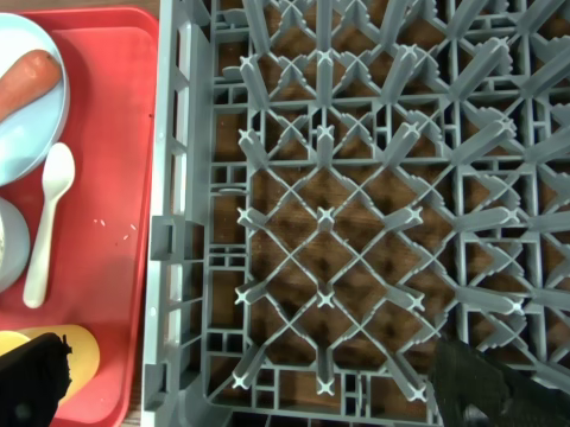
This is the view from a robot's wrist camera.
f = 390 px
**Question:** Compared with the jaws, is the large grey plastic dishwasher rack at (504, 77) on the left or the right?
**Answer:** right

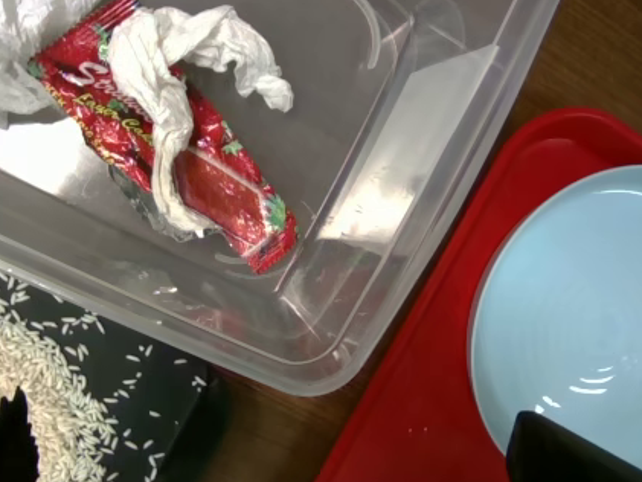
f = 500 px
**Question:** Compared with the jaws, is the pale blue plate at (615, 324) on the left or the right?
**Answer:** right

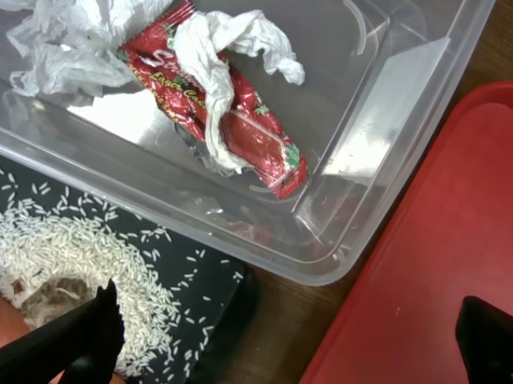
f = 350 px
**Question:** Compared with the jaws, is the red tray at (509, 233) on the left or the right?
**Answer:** right

